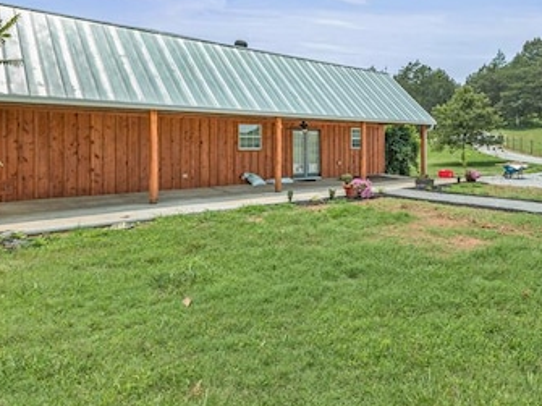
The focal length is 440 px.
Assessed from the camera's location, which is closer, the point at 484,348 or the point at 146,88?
the point at 484,348

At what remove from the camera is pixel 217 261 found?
5653 mm

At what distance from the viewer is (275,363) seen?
318 centimetres

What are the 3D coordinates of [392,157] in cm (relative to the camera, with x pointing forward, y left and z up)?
(1716, -490, 181)

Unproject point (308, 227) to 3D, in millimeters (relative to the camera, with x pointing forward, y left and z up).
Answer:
(7155, -639, -367)

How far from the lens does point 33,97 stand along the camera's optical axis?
30.0ft

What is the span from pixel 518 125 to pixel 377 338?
2021 inches

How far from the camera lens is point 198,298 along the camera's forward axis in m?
4.52

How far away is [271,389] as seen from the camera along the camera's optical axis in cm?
290

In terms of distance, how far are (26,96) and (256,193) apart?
518 centimetres

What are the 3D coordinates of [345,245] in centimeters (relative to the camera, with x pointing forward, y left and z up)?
(590, -102, -55)

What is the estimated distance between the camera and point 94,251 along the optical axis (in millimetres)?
6496

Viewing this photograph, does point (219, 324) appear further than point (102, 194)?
No

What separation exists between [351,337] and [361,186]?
6.90 metres

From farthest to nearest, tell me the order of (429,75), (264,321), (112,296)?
1. (429,75)
2. (112,296)
3. (264,321)

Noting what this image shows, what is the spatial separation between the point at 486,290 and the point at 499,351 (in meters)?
1.19

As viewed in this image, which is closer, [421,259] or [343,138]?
[421,259]

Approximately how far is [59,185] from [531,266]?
410 inches

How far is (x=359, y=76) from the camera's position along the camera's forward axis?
53.4ft

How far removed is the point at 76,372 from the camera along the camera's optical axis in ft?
10.9

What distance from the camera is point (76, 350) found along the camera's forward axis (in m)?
3.62

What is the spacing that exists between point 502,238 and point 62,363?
520 centimetres

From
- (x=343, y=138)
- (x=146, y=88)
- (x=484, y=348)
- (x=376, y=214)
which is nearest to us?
(x=484, y=348)
